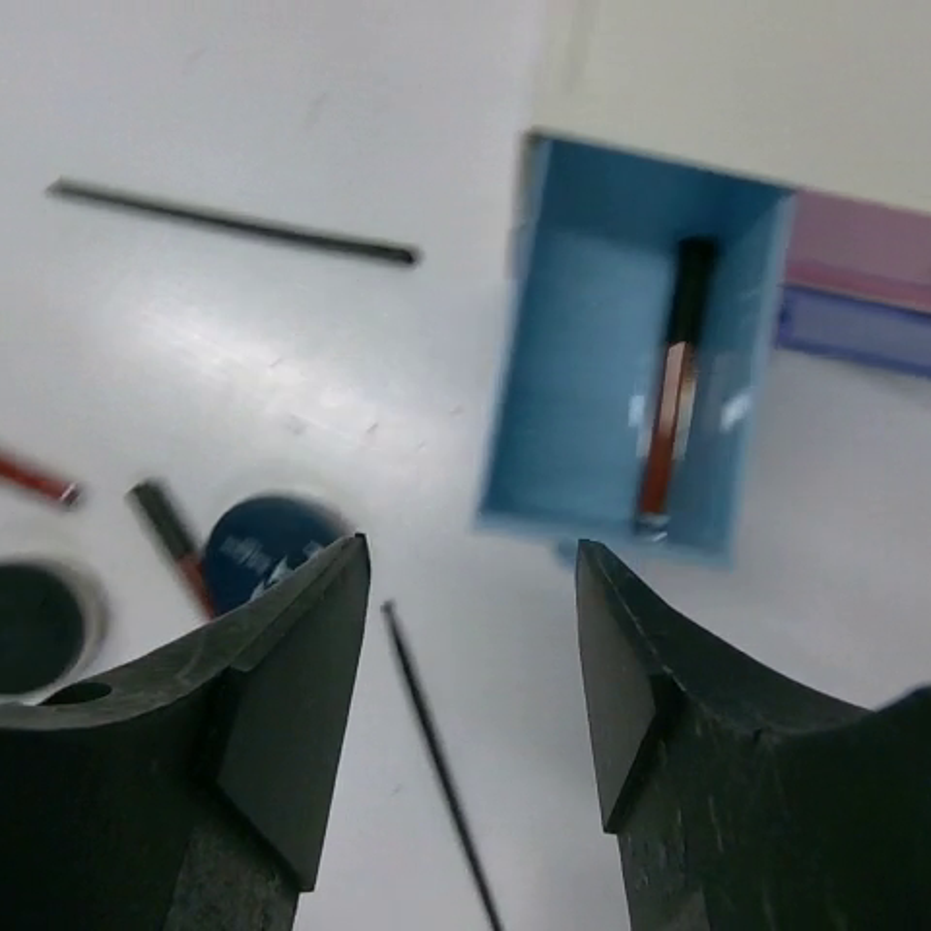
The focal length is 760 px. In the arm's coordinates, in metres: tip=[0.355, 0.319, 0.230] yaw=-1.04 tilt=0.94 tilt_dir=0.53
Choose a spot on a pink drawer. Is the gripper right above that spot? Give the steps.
Pink drawer: pixel (906, 260)
Spot straight below the gripper: (488, 533)
Offset right in the image ≈ 0.133 m
Offset up in the image ≈ 0.088 m
Image right, in the arm's axes = (cos(yaw), sin(yaw)) = (cos(-1.04), sin(-1.04)) = (0.506, -0.862)
Image up, in the arm's axes = (-sin(yaw), cos(yaw)) = (0.862, 0.506)
Move = offset right × image right + offset up × image up = 0.133 × (0.506, -0.862) + 0.088 × (0.862, 0.506) = (0.143, -0.070) m
Goal = tip + move = (0.355, 0.319) + (0.143, -0.070) = (0.498, 0.249) m
Distance to move = √(0.143² + (-0.070)²) = 0.159 m
Lined up (within 0.02 m)? 0.159 ≥ 0.02, so no
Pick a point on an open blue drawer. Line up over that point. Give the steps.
Open blue drawer: pixel (639, 348)
Spot straight below the gripper: (488, 533)
Offset right in the image ≈ 0.055 m
Offset up in the image ≈ 0.068 m
Image right, in the arm's axes = (cos(yaw), sin(yaw)) = (cos(-1.04), sin(-1.04)) = (0.506, -0.862)
Image up, in the arm's axes = (-sin(yaw), cos(yaw)) = (0.862, 0.506)
Move = offset right × image right + offset up × image up = 0.055 × (0.506, -0.862) + 0.068 × (0.862, 0.506) = (0.086, -0.013) m
Goal = tip + move = (0.355, 0.319) + (0.086, -0.013) = (0.441, 0.306) m
Distance to move = √(0.086² + (-0.013)²) = 0.087 m
Lined up before moving (within 0.02 m)? 0.087 ≥ 0.02, so no
